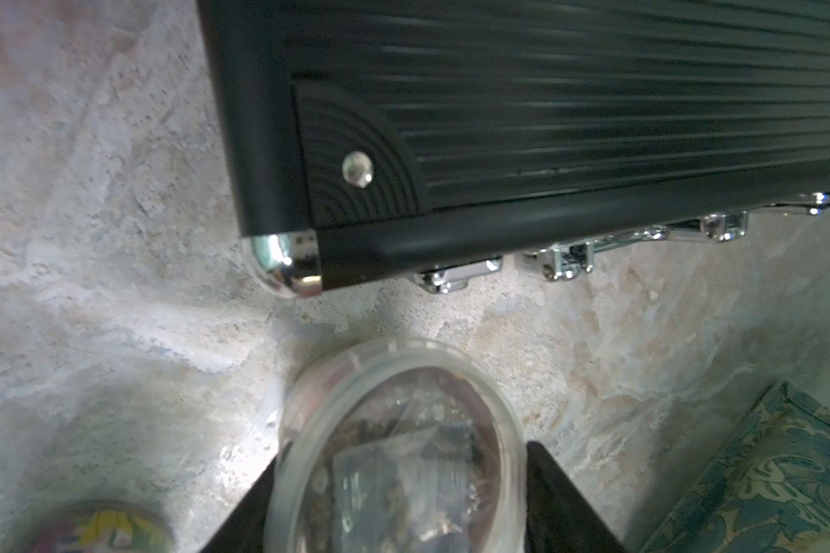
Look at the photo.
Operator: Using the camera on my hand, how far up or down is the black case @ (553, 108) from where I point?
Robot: 8.4 cm up
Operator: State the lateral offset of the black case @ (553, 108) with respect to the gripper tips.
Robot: 4.0 cm right
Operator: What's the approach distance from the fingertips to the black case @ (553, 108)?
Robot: 3.5 cm
